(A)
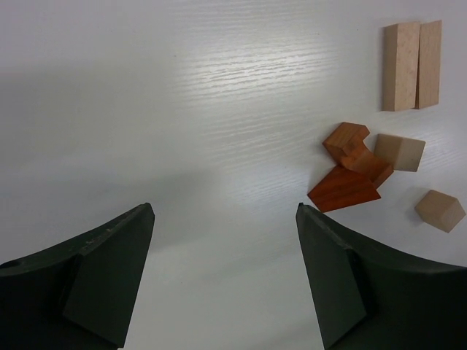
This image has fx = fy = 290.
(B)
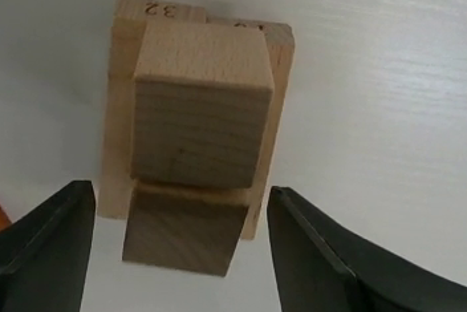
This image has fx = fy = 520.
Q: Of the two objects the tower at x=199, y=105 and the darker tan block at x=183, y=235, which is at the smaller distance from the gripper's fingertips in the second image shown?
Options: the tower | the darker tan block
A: the darker tan block
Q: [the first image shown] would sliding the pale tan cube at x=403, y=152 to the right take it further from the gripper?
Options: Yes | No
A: Yes
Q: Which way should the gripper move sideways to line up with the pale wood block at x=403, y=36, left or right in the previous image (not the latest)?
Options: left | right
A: right
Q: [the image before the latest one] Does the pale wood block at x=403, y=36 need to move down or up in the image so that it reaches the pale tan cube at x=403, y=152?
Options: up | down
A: down
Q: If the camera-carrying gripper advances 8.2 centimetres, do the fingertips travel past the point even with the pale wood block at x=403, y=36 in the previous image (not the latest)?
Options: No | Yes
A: No
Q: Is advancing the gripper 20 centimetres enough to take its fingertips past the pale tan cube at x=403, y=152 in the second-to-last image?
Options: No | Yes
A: Yes
